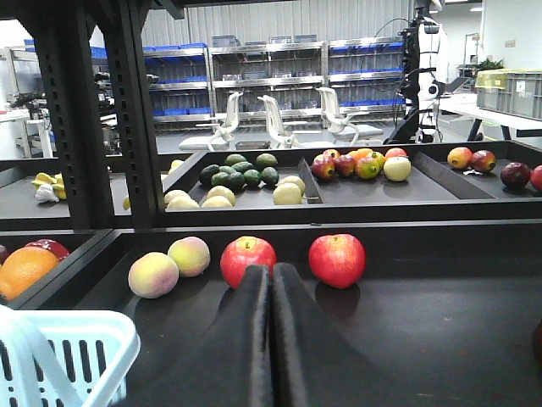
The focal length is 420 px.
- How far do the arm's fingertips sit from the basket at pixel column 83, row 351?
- approximately 362 mm
